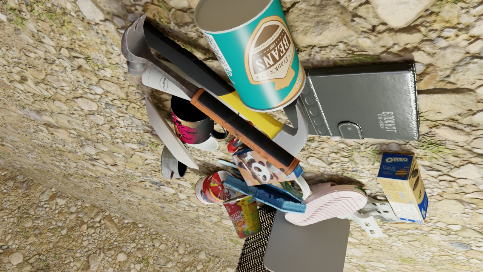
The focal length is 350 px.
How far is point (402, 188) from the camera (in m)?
0.661
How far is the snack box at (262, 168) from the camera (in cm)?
77.1
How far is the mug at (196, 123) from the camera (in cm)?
67.4
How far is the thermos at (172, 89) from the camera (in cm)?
61.2
